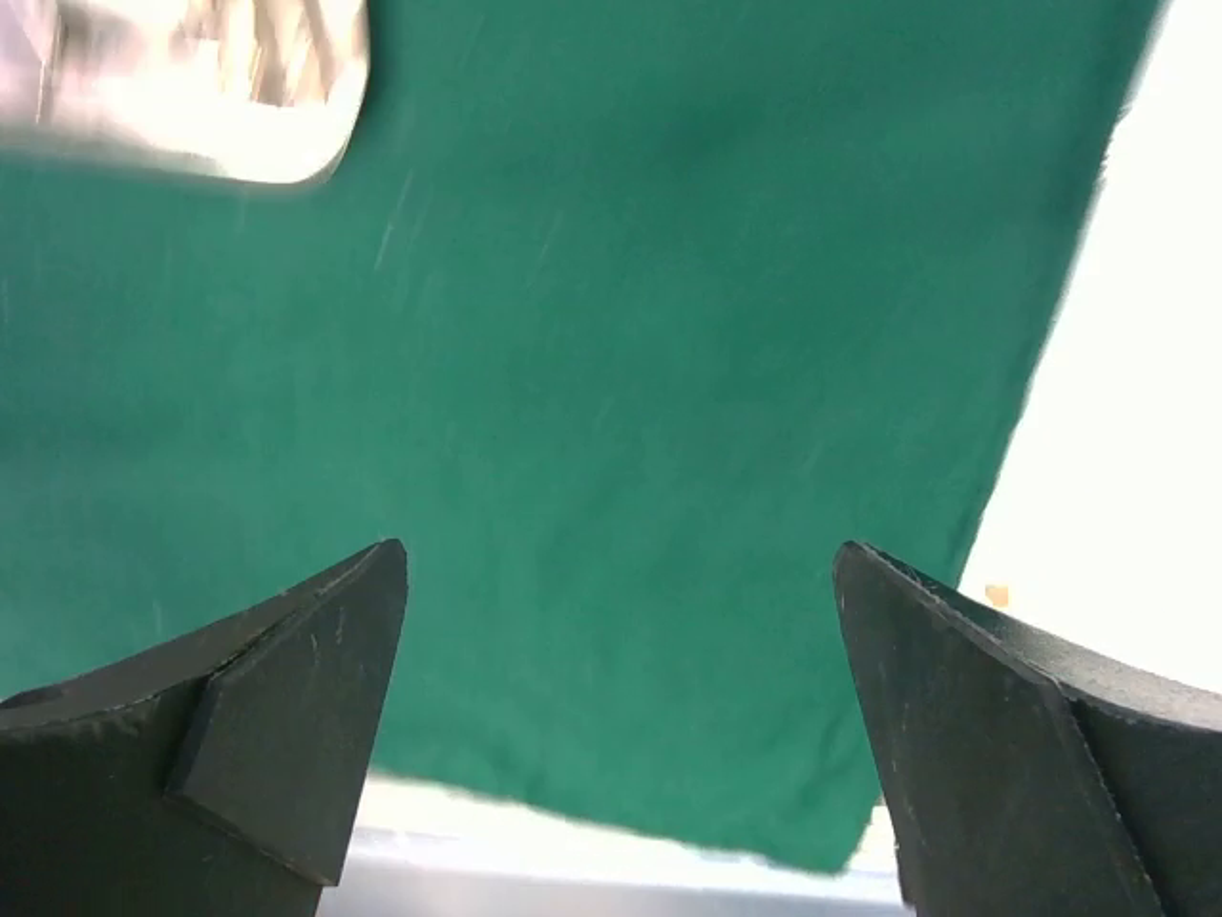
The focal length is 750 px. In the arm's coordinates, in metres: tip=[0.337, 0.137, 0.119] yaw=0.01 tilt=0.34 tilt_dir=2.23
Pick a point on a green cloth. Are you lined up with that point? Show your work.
Green cloth: at (659, 300)
Going straight down, the gripper lands at: (694, 337)
Error right in the image ≈ -0.011 m
Error up in the image ≈ 0.011 m
Image right, in the arm's axes = (cos(yaw), sin(yaw)) = (cos(0.01), sin(0.01)) = (1.000, 0.010)
Image up, in the arm's axes = (-sin(yaw), cos(yaw)) = (-0.010, 1.000)
Move = error right × image right + error up × image up = -0.011 × (1.000, 0.010) + 0.011 × (-0.010, 1.000) = (-0.011, 0.011) m
Target = tip + move = (0.337, 0.137) + (-0.011, 0.011) = (0.326, 0.148) m
Length of the move = √((-0.011)² + 0.011²) = 0.016 m
Lined up (within 0.02 m)? 0.016 < 0.02, so yes
